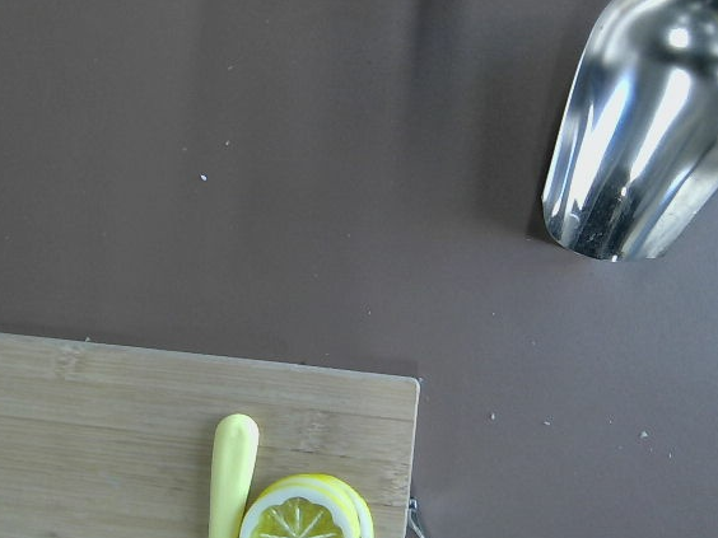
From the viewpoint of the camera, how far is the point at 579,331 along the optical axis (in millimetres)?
321

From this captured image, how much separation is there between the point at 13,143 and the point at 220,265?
0.139m

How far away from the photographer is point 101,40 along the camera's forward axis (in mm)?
333

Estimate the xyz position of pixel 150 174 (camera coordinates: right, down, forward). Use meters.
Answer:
(-0.117, -0.053, 0.330)

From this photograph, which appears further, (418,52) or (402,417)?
(418,52)

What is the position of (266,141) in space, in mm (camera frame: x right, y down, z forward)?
(-52, -71, 329)

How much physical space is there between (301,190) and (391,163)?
5.2 centimetres

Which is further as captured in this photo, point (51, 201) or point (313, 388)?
point (51, 201)

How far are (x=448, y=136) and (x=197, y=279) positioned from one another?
0.160 meters

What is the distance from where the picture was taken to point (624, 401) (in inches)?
12.57

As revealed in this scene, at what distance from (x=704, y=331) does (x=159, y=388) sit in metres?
0.293

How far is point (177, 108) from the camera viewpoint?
33.0cm

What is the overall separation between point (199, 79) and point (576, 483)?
0.304 meters

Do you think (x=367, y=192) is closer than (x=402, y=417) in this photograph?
No

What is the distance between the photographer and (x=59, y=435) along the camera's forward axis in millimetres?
308

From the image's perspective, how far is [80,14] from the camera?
334 millimetres

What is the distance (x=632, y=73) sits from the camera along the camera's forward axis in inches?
11.74

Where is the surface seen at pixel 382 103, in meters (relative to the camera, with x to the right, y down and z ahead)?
(0.013, -0.092, 0.328)

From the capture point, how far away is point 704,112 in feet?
0.976

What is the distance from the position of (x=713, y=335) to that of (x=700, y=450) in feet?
0.205

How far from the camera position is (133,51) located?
13.07 inches
